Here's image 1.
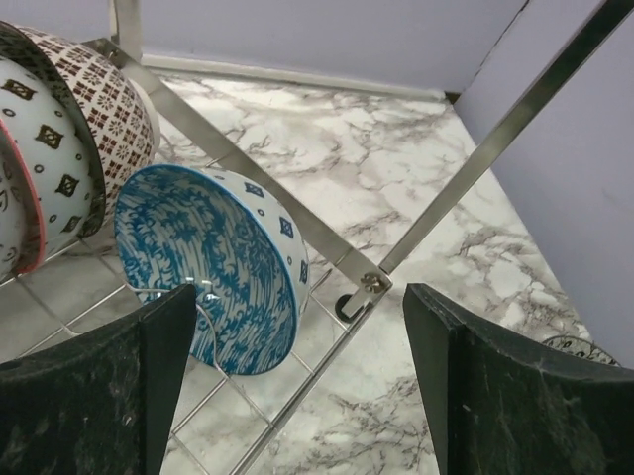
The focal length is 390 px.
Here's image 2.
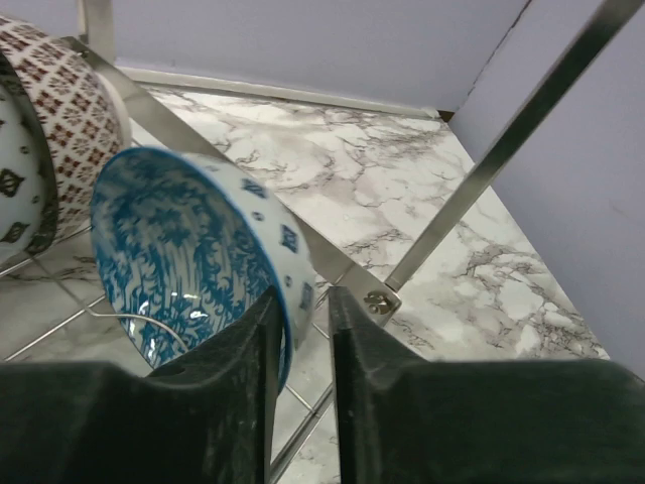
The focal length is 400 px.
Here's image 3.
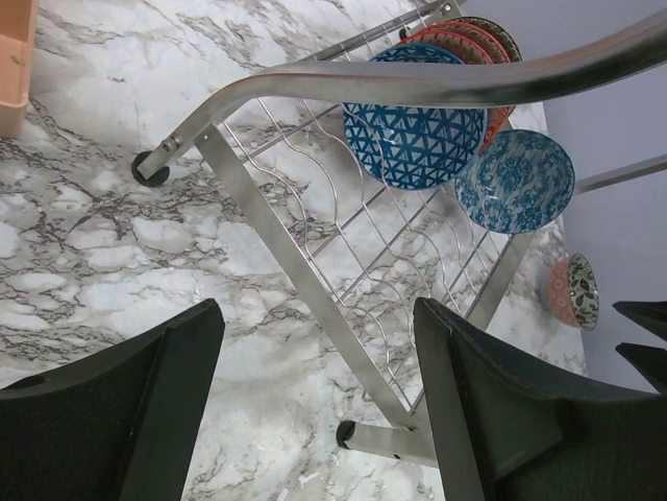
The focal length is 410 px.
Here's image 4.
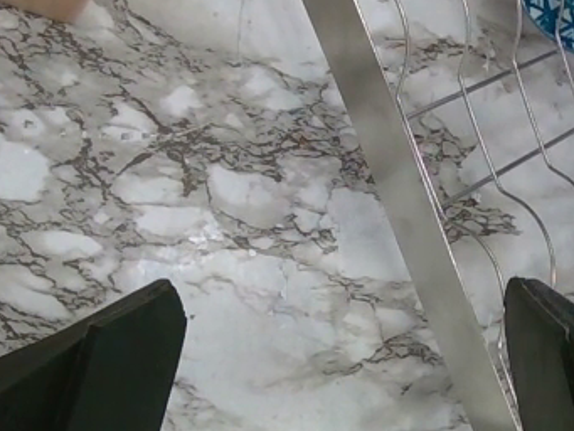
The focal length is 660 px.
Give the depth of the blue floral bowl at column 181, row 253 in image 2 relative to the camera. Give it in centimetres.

19.1 cm

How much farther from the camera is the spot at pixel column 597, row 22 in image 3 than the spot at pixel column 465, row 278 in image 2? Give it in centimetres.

31.8 cm

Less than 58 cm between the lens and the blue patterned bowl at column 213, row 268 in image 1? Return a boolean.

true

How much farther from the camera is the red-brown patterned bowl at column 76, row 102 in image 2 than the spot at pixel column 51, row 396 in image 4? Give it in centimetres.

7.5 cm

